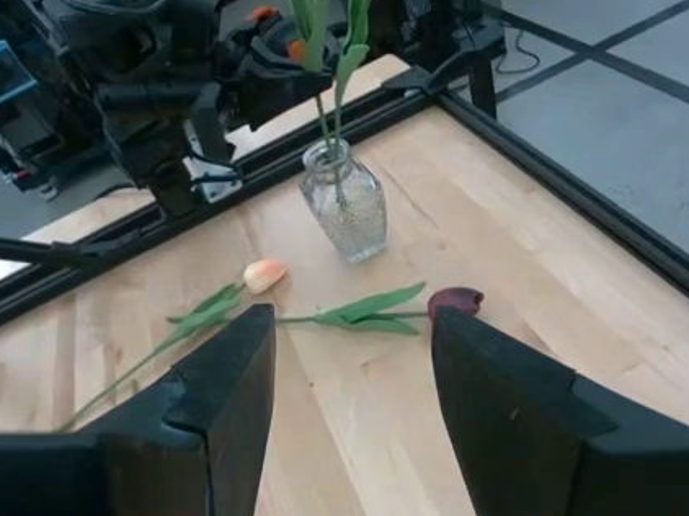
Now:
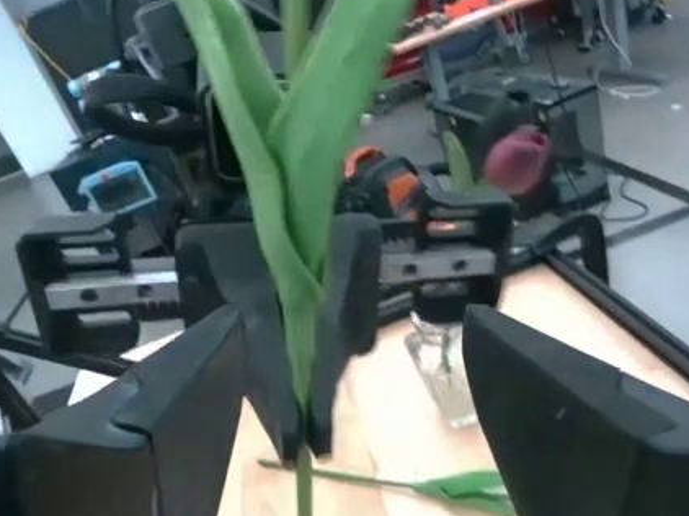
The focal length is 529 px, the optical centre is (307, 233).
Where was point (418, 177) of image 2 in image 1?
[319, 38]
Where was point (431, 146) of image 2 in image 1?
[334, 7]
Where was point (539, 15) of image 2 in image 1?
out of view
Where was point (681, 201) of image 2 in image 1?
[569, 50]
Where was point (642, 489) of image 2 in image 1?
on the gripper
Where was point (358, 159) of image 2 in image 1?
[255, 22]
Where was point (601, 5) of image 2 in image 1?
out of view
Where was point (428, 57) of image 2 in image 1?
out of view
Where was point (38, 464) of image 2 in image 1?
on the gripper
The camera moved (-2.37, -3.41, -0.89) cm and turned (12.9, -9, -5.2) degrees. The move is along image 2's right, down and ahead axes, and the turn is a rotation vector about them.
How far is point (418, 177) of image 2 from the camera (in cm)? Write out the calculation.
Same point in image 1: (319, 38)
Lens distortion: small
With the camera's turn undone = (319, 38) rotated by (-12.9, 9, 5.2) degrees = (412, 168)
Shift in y = 168 - 177 = -9 px, too small to triangulate
Estimated depth ≈ 210.2 cm
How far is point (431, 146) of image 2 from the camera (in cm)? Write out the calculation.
Same point in image 1: (334, 7)
Lens distortion: small
With the camera's turn undone = (334, 7) rotated by (-12.9, 9, 5.2) degrees = (429, 141)
Shift in y = 141 - 146 = -5 px, too small to triangulate
Estimated depth ≈ 330.4 cm
